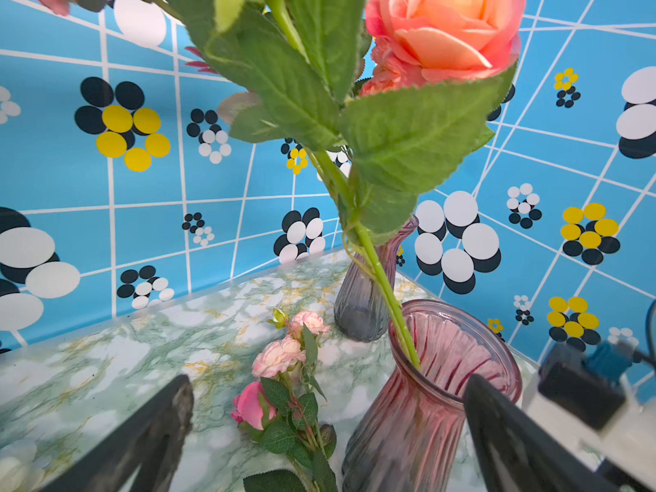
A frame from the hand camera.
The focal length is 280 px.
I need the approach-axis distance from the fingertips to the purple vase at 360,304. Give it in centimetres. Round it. Looking down the gripper's axis, the fingertips are behind the purple vase at 360,304 by 30 cm.
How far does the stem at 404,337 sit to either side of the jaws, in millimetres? Measured left/right from the fingertips, the stem at 404,337 sits 59 mm to the right.
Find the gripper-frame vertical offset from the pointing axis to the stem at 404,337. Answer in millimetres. The TCP, moving up or down in the end effector's frame to center on the stem at 404,337, needs to go 66 mm down.
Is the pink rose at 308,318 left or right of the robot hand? To line up with the pink rose at 308,318, the gripper must shift left.
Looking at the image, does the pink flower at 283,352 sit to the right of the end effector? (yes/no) No.
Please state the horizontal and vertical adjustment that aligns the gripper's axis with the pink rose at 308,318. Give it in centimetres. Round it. The alignment correction needed for the pink rose at 308,318 in gripper coordinates is 2 cm to the left and 22 cm down.
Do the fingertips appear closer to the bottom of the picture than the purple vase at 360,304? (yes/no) Yes.
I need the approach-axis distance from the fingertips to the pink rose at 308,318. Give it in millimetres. Ignoring sideways offset, the pink rose at 308,318 is ahead of the fingertips along the tool axis by 268 mm.
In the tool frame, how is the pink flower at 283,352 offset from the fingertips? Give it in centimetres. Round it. Measured from the fingertips in the tool frame, the pink flower at 283,352 lies 5 cm to the left, 22 cm down and 21 cm forward.
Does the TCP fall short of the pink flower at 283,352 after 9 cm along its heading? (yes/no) Yes.
